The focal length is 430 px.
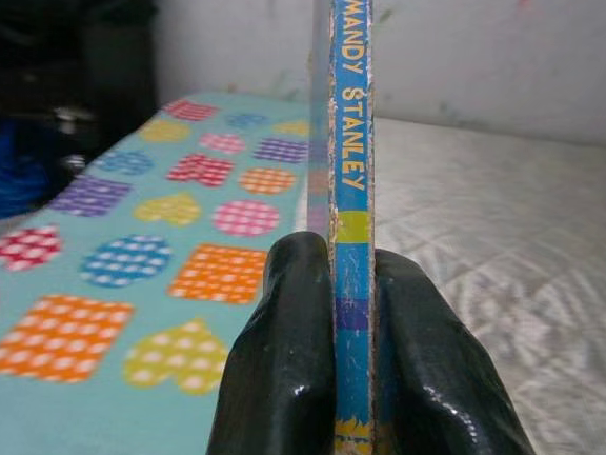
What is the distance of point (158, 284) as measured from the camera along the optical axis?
66.7cm

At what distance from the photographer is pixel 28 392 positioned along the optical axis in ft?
1.621

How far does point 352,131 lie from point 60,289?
681mm

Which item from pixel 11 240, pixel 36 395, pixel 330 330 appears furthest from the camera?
pixel 11 240

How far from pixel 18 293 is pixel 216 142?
61.4 centimetres

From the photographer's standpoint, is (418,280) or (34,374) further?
(34,374)

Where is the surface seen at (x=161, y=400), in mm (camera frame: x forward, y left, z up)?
(496, 162, -199)

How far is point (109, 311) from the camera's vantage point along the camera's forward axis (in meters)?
0.612

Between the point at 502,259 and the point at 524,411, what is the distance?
0.333 metres

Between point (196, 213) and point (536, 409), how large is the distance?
0.648 meters

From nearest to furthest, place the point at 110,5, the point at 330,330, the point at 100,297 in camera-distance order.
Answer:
the point at 330,330
the point at 100,297
the point at 110,5

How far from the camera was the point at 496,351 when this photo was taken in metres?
0.590

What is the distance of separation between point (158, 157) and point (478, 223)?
29.11 inches

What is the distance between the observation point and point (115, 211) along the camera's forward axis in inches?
32.78

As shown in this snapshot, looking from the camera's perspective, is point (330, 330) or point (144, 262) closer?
point (330, 330)

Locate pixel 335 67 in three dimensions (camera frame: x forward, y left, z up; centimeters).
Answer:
(8.7, -0.7, 3.2)

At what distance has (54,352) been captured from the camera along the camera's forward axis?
0.545 metres

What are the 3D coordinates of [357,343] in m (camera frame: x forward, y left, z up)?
(0.067, -0.009, -0.018)

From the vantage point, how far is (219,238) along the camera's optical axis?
2.567 feet

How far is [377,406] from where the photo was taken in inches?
2.55

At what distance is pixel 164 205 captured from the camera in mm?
863

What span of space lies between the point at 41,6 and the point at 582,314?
1308 mm

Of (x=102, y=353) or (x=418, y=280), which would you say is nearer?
(x=418, y=280)
